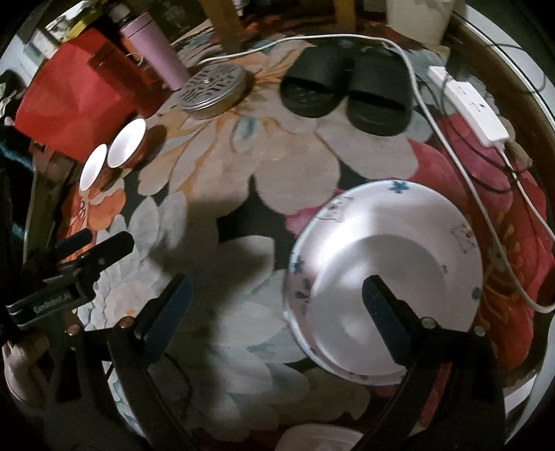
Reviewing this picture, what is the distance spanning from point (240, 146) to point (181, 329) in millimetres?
271

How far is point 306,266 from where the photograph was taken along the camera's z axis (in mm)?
188

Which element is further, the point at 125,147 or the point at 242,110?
the point at 125,147

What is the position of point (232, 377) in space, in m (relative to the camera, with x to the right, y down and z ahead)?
(-0.051, 0.192, 0.208)

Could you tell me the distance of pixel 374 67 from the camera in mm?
225

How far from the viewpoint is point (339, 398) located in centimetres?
17.2

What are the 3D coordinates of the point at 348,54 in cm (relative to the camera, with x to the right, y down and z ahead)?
(11.4, -25.6, 23.9)

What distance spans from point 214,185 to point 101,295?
31.6 cm

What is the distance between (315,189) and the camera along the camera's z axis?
251mm

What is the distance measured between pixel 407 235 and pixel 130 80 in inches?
21.40

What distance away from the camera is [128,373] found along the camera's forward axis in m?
0.04

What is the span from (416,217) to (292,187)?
14.8cm

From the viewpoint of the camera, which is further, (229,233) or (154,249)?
(154,249)

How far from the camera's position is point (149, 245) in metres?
0.29

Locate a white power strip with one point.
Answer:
(475, 108)

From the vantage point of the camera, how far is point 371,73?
8.92 inches

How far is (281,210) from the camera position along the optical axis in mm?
253

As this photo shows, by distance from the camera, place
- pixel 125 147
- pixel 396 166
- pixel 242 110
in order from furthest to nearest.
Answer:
pixel 125 147 > pixel 242 110 > pixel 396 166
